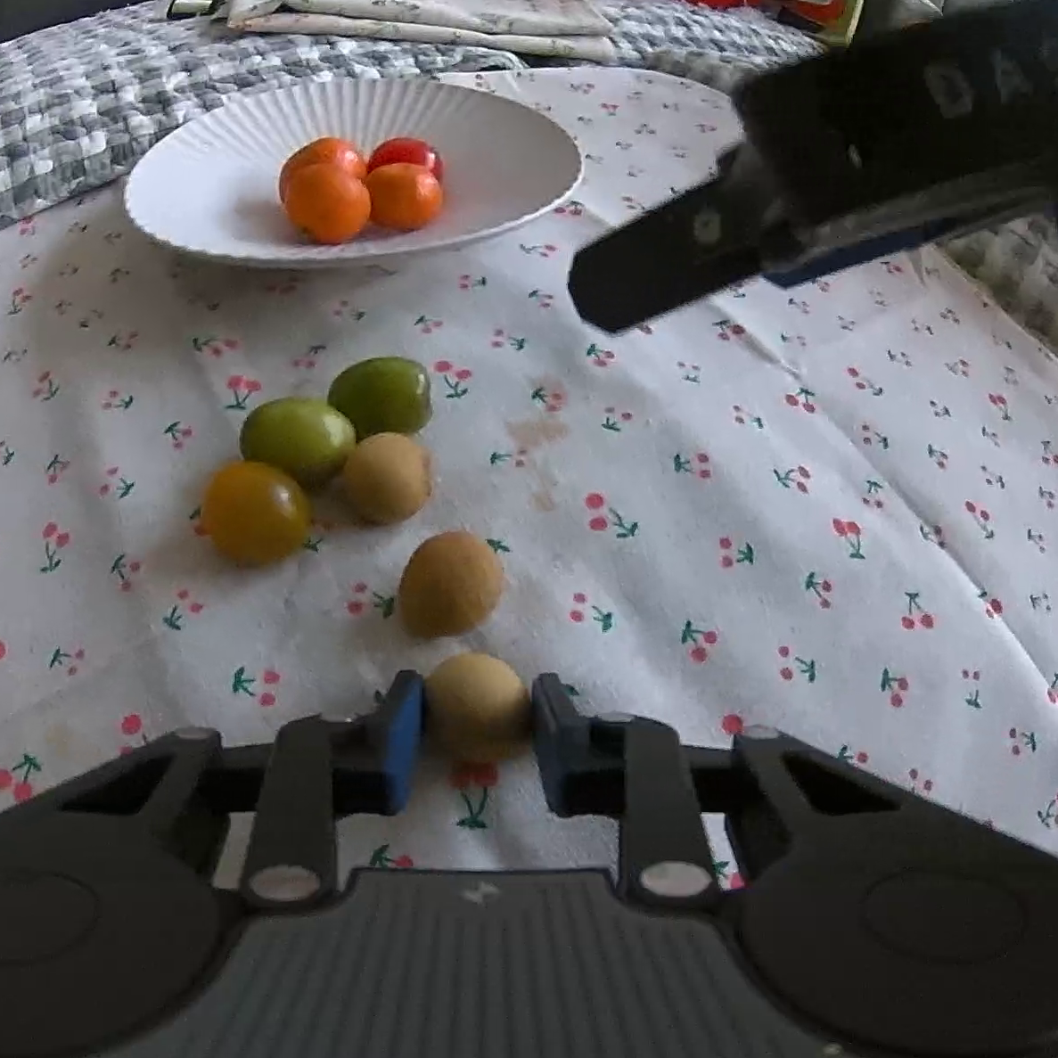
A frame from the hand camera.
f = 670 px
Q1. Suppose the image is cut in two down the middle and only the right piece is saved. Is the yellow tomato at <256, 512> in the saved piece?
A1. no

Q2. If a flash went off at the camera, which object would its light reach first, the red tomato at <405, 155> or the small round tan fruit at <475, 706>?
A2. the small round tan fruit

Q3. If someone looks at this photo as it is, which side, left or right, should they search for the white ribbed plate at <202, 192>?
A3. left

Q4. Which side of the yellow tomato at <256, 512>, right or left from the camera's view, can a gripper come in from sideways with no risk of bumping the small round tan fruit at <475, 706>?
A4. left

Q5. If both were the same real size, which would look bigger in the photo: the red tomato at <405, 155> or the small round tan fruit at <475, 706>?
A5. the small round tan fruit

